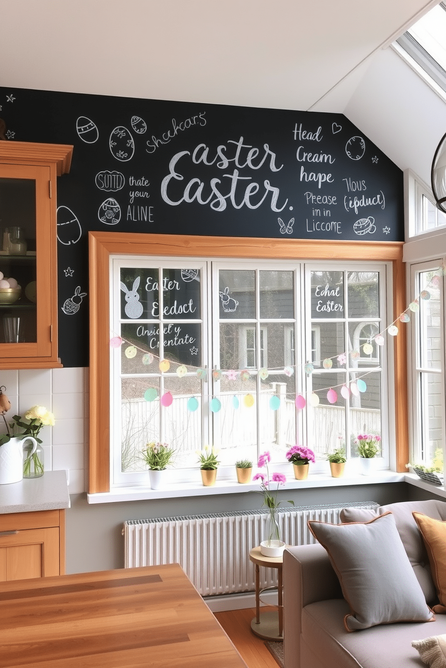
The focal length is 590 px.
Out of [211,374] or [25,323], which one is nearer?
[25,323]

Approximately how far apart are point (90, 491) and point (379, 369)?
197 centimetres

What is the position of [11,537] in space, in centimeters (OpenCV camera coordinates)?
(-91, 88, 252)

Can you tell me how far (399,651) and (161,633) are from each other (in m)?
1.38

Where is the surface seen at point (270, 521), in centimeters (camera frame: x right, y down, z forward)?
(28, 110, 342)

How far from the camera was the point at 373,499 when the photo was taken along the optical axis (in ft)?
12.3

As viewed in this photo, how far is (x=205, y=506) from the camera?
3.47 meters

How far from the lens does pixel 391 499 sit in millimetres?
3787

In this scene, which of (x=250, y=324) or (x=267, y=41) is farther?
(x=250, y=324)

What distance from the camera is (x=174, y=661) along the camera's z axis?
1.02m

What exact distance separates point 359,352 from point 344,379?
203 millimetres

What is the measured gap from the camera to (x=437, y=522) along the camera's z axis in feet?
8.55

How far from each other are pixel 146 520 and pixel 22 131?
227 cm

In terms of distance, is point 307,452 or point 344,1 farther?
point 307,452

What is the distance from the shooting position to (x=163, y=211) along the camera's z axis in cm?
342

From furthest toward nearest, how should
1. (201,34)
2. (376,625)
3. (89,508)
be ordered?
(89,508) > (201,34) > (376,625)

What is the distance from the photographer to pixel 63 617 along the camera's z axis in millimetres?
1186

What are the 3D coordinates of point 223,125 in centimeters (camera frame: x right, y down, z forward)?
(0, -126, 353)

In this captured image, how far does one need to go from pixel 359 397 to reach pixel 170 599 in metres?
2.77

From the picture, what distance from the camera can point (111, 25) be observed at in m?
2.64

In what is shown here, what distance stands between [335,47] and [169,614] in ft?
8.93

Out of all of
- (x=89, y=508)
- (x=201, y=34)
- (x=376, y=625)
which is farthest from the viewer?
(x=89, y=508)

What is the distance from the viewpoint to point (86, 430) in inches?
130
